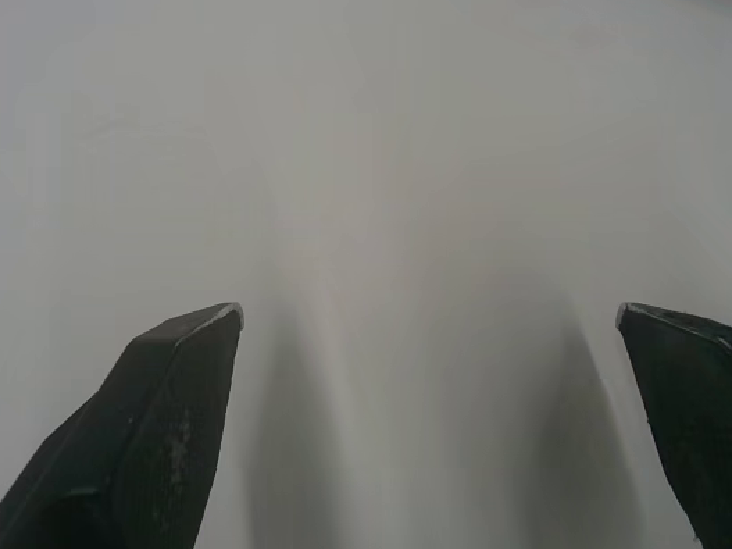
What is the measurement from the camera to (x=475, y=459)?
0.102 meters

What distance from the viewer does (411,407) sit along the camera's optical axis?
0.107 m

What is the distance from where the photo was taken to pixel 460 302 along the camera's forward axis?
11.2cm

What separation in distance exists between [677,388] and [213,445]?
0.071 metres

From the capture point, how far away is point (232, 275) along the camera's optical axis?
12.2 cm

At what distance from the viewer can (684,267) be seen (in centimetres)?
10.8

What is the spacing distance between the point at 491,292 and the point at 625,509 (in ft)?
0.153

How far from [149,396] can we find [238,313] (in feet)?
0.125

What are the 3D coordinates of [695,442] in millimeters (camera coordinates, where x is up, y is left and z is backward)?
(-24, -47, -75)

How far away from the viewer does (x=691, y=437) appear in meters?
0.075

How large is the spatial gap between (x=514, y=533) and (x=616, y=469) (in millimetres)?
22

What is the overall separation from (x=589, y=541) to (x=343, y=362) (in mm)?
56

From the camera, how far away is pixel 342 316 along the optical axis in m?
0.115

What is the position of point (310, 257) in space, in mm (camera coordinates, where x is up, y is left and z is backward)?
(4, 12, -121)

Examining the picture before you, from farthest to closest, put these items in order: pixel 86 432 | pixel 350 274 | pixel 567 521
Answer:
1. pixel 350 274
2. pixel 567 521
3. pixel 86 432

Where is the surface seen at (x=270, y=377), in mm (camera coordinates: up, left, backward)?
(-21, 19, -113)

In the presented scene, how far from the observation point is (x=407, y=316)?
0.371 ft

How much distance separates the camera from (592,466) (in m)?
0.099

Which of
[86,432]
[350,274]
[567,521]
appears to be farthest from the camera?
[350,274]

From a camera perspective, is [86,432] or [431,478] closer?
[86,432]

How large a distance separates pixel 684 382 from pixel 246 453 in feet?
0.258

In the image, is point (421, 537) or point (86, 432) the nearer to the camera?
point (86, 432)
